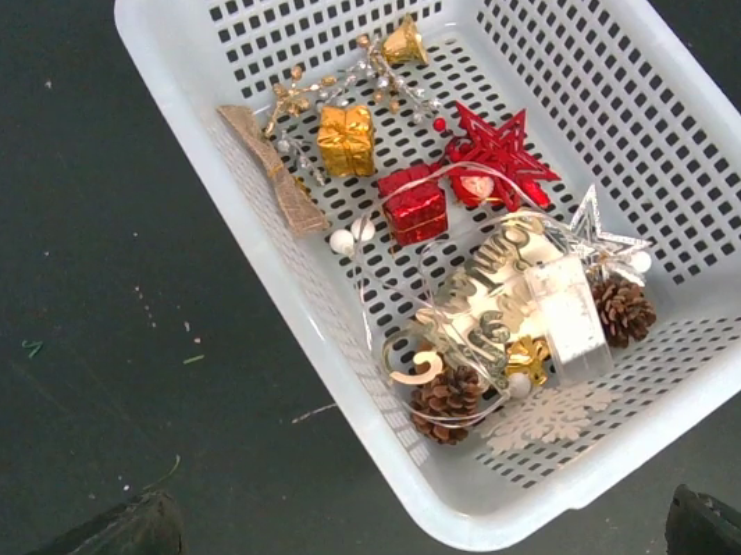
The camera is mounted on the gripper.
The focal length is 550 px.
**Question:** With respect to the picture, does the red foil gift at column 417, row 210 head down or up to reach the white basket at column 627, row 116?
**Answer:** up

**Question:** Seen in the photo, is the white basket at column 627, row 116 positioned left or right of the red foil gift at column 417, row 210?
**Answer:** right

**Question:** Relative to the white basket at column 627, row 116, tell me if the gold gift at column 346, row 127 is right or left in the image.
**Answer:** left

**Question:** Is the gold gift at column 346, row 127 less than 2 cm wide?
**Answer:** nope

